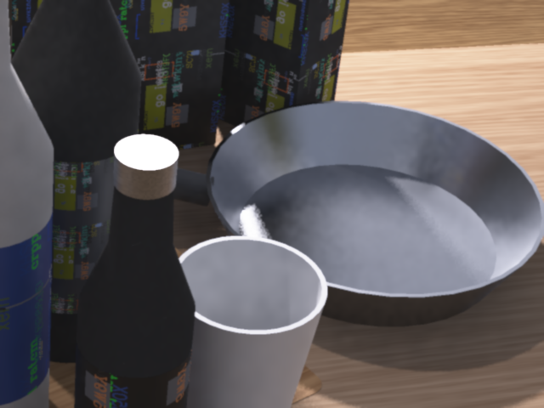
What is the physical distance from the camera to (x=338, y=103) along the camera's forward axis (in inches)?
43.43

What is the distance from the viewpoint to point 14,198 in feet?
2.385

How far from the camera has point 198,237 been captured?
3.340 ft

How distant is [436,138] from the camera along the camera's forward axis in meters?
1.099

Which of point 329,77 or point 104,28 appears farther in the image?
point 329,77

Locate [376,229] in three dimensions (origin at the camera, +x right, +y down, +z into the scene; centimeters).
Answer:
(7.5, 1.8, 104.2)

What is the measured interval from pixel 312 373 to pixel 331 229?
0.155 m

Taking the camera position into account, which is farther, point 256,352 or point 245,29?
point 245,29

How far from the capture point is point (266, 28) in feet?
3.551

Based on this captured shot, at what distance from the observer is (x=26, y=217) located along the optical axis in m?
0.740

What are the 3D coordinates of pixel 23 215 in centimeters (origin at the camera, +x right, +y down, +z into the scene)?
(-12.7, 0.6, 73.7)

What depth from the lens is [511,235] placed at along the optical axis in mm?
1028

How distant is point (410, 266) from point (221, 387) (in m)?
0.247

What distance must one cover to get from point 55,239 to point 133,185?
0.593 feet

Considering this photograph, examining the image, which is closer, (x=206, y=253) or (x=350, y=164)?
(x=206, y=253)

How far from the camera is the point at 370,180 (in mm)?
1093

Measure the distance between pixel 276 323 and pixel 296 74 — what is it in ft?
0.923
